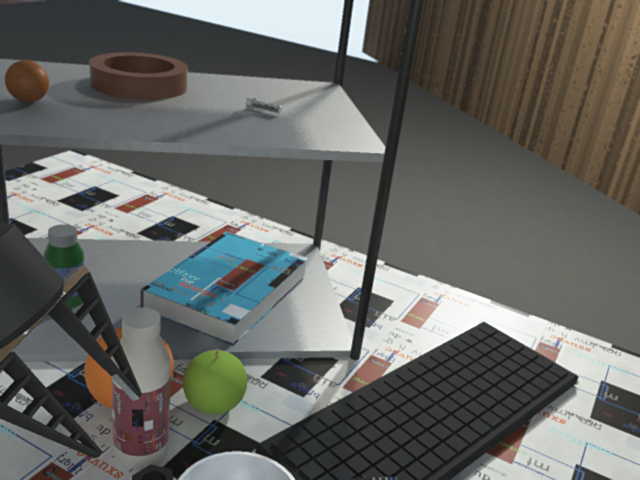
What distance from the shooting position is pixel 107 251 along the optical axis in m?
0.896

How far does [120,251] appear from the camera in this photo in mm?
900

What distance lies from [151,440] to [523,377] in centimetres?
40.1

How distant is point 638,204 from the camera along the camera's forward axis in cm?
295.5

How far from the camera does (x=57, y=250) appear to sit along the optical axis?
74.3 centimetres

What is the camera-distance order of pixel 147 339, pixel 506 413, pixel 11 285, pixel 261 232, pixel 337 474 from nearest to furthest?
1. pixel 11 285
2. pixel 147 339
3. pixel 337 474
4. pixel 506 413
5. pixel 261 232

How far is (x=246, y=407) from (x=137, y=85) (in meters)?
0.348

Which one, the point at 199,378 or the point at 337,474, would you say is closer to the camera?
the point at 337,474

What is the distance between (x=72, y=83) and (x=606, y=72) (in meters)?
2.854

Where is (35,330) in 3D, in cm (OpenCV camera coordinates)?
(-30.4, 9.7, 73.1)

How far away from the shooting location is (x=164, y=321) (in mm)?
773

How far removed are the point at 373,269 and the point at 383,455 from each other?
19.0cm

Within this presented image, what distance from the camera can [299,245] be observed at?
975 mm

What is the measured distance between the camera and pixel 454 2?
161.63 inches

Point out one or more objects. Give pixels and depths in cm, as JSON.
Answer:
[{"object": "bottle", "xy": [152, 410], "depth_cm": 56.8}]

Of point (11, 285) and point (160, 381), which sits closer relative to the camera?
point (11, 285)

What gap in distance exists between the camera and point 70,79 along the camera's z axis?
75.4 centimetres

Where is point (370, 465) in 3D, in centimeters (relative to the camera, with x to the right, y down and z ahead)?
(4.5, 19.9, 60.6)
